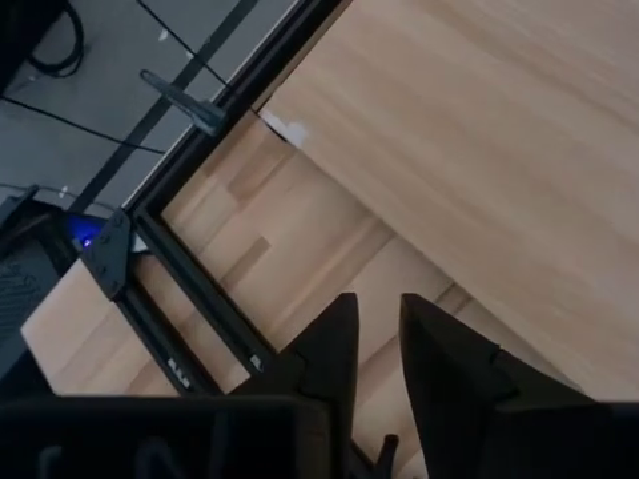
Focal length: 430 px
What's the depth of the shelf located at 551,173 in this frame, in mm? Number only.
247
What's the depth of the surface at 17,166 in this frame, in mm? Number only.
1768
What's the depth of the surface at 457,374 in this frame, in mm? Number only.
65
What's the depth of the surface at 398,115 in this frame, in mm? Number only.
288
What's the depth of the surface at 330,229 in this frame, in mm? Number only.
336
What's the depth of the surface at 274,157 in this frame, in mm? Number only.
368
